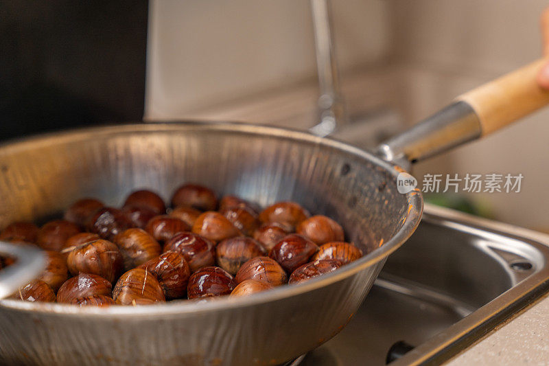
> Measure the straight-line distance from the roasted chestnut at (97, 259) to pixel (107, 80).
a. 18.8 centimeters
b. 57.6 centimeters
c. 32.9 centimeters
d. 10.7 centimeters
a.
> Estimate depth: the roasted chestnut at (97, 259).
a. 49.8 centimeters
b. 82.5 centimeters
a.
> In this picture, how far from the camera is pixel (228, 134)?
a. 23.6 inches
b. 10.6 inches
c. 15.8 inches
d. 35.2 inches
a.
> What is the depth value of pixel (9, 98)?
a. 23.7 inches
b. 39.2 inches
a.
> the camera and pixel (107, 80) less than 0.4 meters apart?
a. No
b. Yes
a.
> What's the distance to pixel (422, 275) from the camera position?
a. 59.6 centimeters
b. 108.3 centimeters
a.
